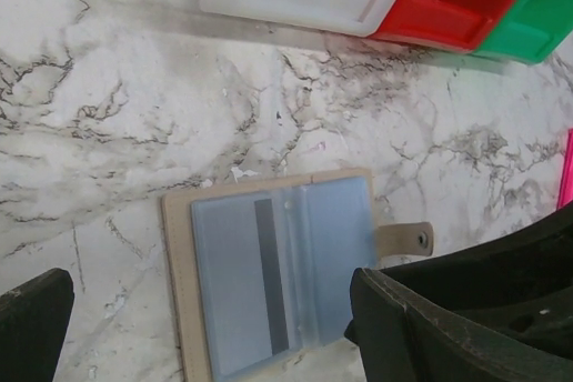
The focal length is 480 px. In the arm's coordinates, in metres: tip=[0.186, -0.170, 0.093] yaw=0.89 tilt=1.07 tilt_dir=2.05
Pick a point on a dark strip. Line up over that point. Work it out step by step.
Dark strip: at (262, 204)
Where the gripper would land: (109, 269)
Gap right in the picture ≈ 0.084 m
Gap up in the picture ≈ 0.033 m
Picture right, in the arm's axes = (cos(yaw), sin(yaw)) = (cos(0.89), sin(0.89)) = (0.629, 0.777)
Picture up, in the arm's axes = (-sin(yaw), cos(yaw)) = (-0.777, 0.629)
Move = gap right * picture right + gap up * picture up = 0.084 * (0.629, 0.777) + 0.033 * (-0.777, 0.629) = (0.027, 0.086) m
Goal = tip + move = (0.186, -0.170) + (0.027, 0.086) = (0.213, -0.084) m
Distance to move = sqrt(0.027^2 + 0.086^2) = 0.090 m
Lined up before moving (within 0.02 m)? 0.090 >= 0.02, so no
